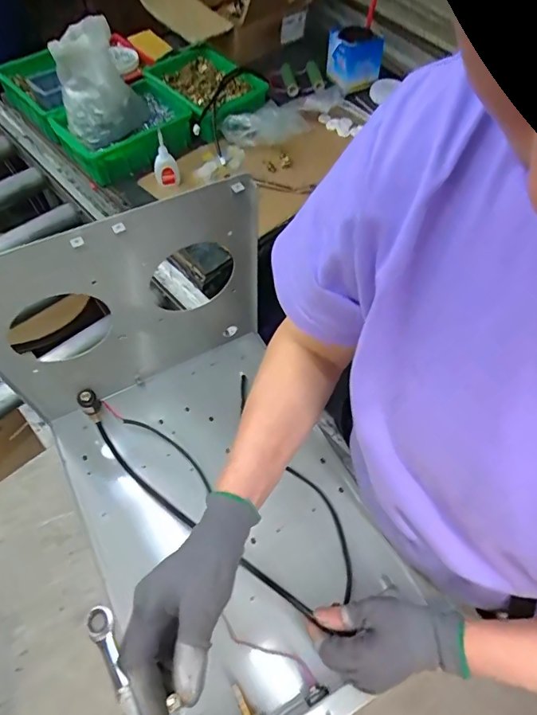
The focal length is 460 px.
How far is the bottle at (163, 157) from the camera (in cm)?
86.0
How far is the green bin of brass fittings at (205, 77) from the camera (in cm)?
98.3
